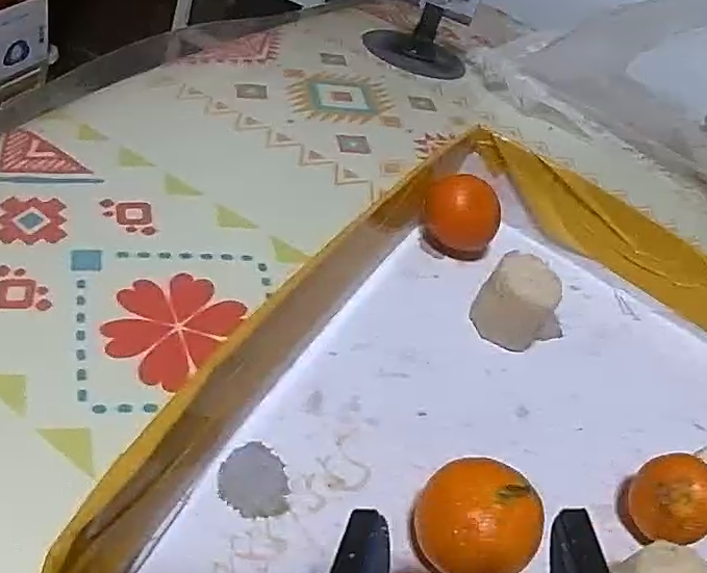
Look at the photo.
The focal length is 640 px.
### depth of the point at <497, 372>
I'd estimate 0.24 meters.

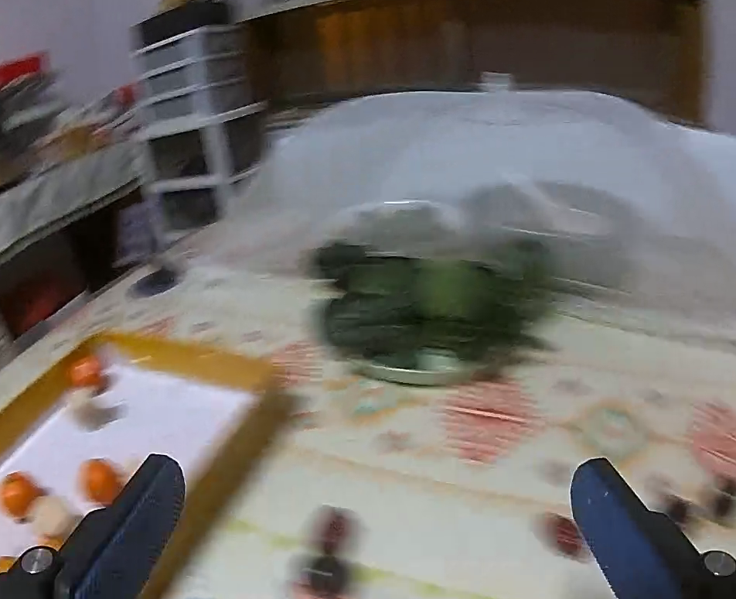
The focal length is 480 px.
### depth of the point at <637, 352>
I'd estimate 0.36 meters.

